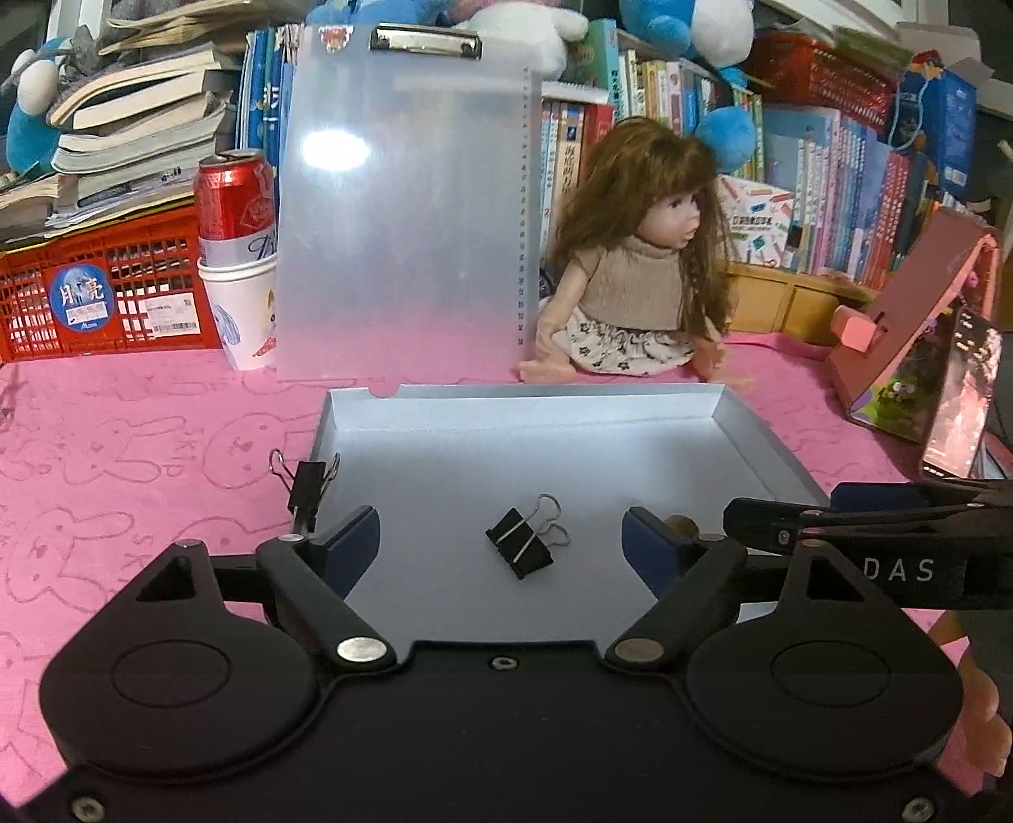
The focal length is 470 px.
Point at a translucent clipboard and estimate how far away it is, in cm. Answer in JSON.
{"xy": [406, 209], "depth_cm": 36.1}
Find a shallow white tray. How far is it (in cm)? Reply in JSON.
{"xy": [520, 412], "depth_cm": 32.0}
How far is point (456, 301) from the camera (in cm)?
38.5
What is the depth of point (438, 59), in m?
0.33
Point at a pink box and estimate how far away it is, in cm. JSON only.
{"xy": [899, 330], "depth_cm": 33.7}
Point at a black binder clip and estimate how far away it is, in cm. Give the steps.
Location: (526, 539)
Edges: (514, 507), (553, 561)
Size in pixels = sqrt((553 - 514)^2 + (561 - 507)^2) = 67 px
Actual size: about 3.4 cm
Depth = focal length * actual size / size in pixels = 470 * 3.4 / 67 = 23.9 cm
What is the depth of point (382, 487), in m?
0.26
